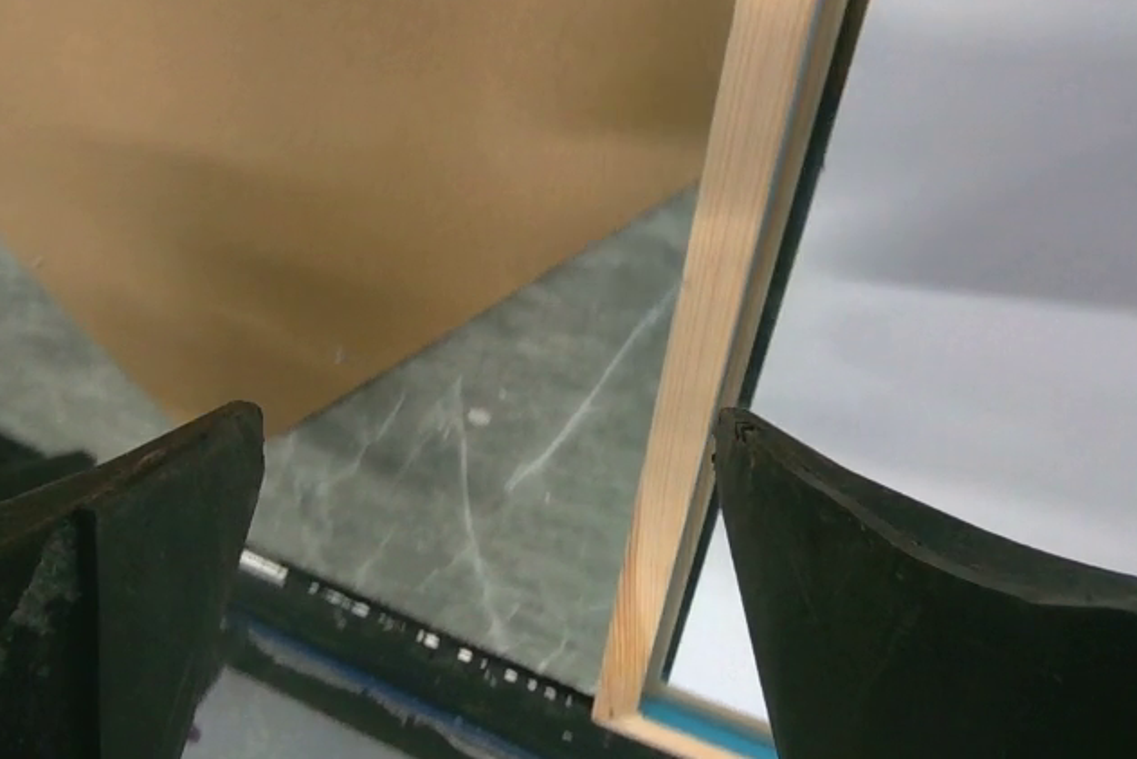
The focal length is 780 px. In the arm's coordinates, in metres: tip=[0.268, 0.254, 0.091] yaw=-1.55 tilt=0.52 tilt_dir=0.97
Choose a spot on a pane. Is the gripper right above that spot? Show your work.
Pane: pixel (1018, 357)
Going straight down, the gripper lands at: (620, 247)
Offset right in the image ≈ 0.098 m
Offset up in the image ≈ -0.009 m
Image right, in the arm's axes = (cos(yaw), sin(yaw)) = (cos(-1.55), sin(-1.55)) = (0.021, -1.000)
Image up, in the arm's axes = (-sin(yaw), cos(yaw)) = (1.000, 0.021)
Move = offset right · image right + offset up · image up = 0.098 · (0.021, -1.000) + (-0.009) · (1.000, 0.021) = (-0.007, -0.098) m
Goal = tip + move = (0.268, 0.254) + (-0.007, -0.098) = (0.261, 0.156) m
Length of the move = √((-0.007)² + (-0.098)²) = 0.098 m
Lined up (within 0.02 m)? 0.098 ≥ 0.02, so no
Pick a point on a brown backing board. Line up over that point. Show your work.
Brown backing board: pixel (291, 110)
Going straight down, the gripper lands at: (620, 247)
Offset right in the image ≈ -0.101 m
Offset up in the image ≈ 0.025 m
Image right, in the arm's axes = (cos(yaw), sin(yaw)) = (cos(-1.55), sin(-1.55)) = (0.021, -1.000)
Image up, in the arm's axes = (-sin(yaw), cos(yaw)) = (1.000, 0.021)
Move = offset right · image right + offset up · image up = -0.101 · (0.021, -1.000) + 0.025 · (1.000, 0.021) = (0.023, 0.102) m
Goal = tip + move = (0.268, 0.254) + (0.023, 0.102) = (0.291, 0.356) m
Length of the move = √(0.023² + 0.102²) = 0.105 m
Lined up already (within 0.02 m)? 0.105 ≥ 0.02, so no
